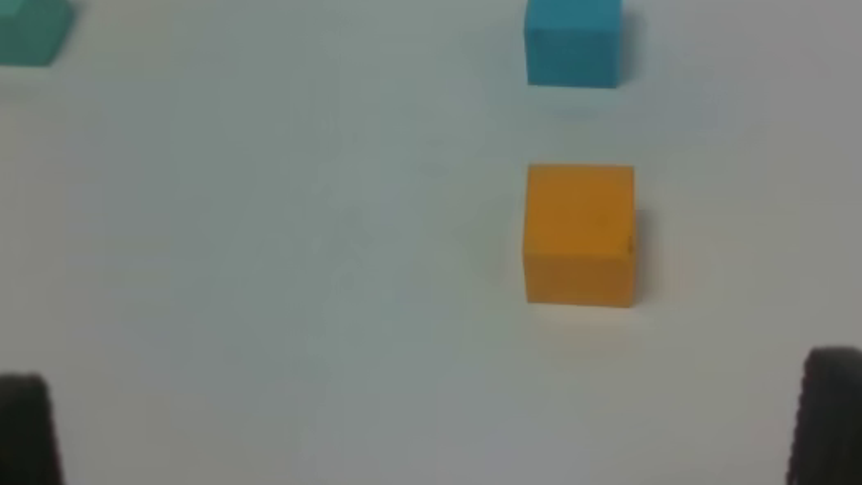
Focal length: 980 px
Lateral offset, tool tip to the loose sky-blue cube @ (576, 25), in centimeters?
Right: 7.8 centimeters
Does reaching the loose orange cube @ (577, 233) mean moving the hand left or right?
Right
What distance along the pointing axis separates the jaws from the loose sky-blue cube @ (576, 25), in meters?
Approx. 0.299 meters
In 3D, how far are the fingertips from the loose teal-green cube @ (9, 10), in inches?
Approx. 15.7 inches
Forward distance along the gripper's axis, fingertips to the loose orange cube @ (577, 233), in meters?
Approx. 0.217 meters
